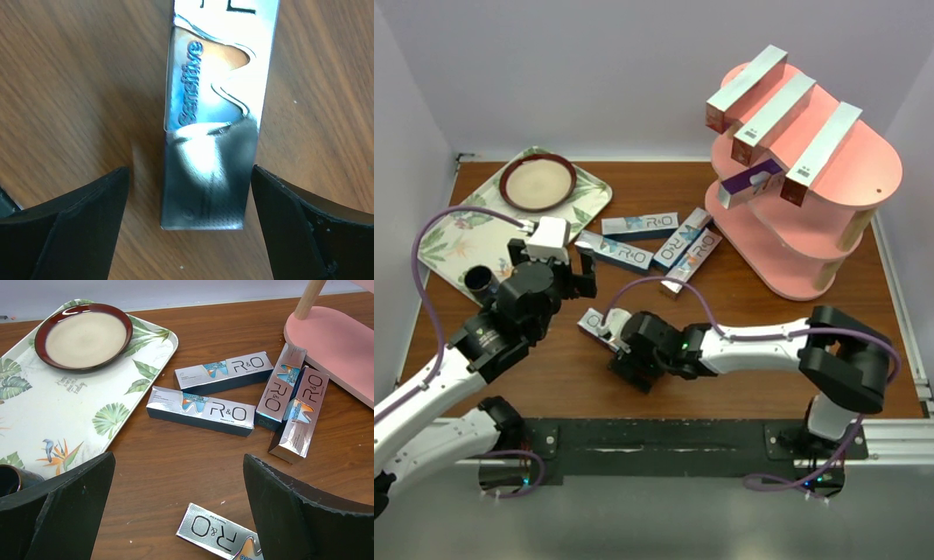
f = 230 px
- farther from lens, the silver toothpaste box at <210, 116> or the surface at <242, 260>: The surface at <242, 260>.
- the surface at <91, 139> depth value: 150 millimetres.
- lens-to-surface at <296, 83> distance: 152 millimetres.
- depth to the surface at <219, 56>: 107 millimetres.
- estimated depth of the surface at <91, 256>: 95 millimetres.
